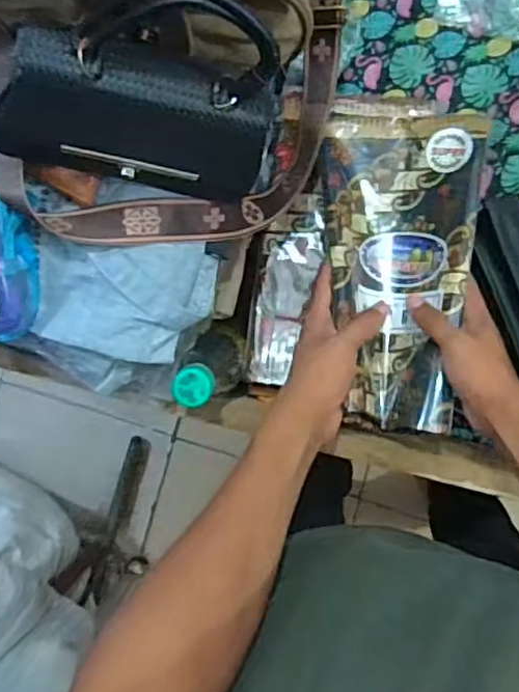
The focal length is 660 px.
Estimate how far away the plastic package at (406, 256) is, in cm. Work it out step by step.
Opposite edges: (410, 117), (379, 429)
Real span: about 29.7 cm
Span in pixels = sqrt((410 - 379)^2 + (429 - 117)^2) = 314 px
Distance from the camera = focal length * real span / span in pixels = 660 * 29.7 / 314 = 62.4 cm
